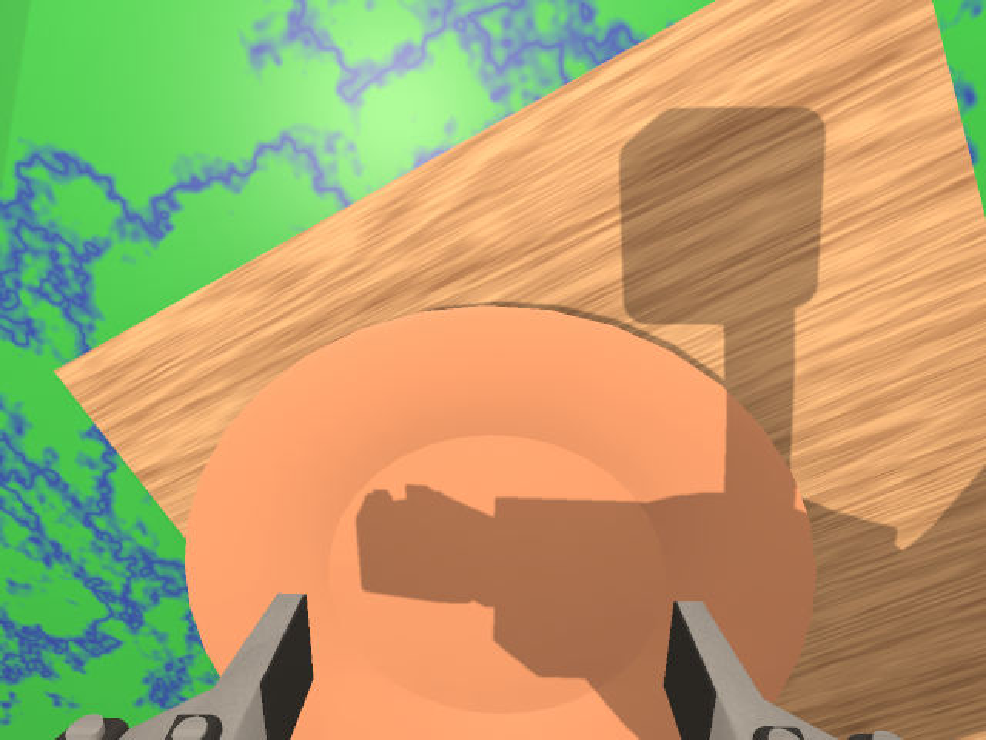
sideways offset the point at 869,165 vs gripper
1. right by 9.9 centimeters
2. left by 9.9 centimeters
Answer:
1
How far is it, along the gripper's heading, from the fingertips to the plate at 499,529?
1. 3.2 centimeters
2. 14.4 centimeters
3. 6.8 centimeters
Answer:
3
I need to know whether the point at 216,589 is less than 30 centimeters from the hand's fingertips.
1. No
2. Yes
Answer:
2
